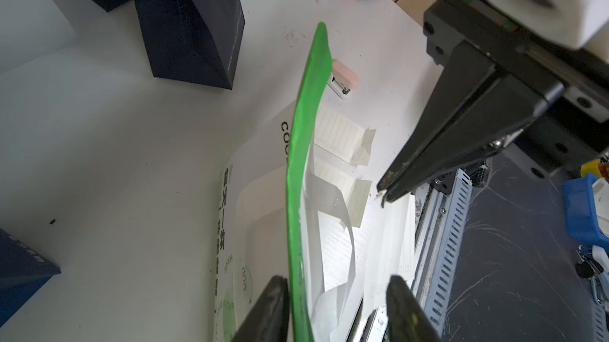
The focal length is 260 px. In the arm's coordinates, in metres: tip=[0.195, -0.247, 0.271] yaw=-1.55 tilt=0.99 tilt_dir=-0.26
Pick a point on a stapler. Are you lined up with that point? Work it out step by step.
Stapler: at (343, 79)
Where the gripper would land, going straight down: (252, 285)
Gap right in the picture ≈ 0.114 m
Gap up in the picture ≈ 0.305 m
Picture right, in the arm's axes = (cos(yaw), sin(yaw)) = (cos(-1.55), sin(-1.55)) = (0.021, -1.000)
Picture up, in the arm's axes = (-sin(yaw), cos(yaw)) = (1.000, 0.021)
Move = gap right · picture right + gap up · picture up = 0.114 · (0.021, -1.000) + 0.305 · (1.000, 0.021) = (0.307, -0.108) m
Target = tip + move = (0.195, -0.247) + (0.307, -0.108) = (0.502, -0.355) m
Distance to move = √(0.307² + (-0.108)²) = 0.325 m
Lined up (within 0.02 m)? 0.325 ≥ 0.02, so no
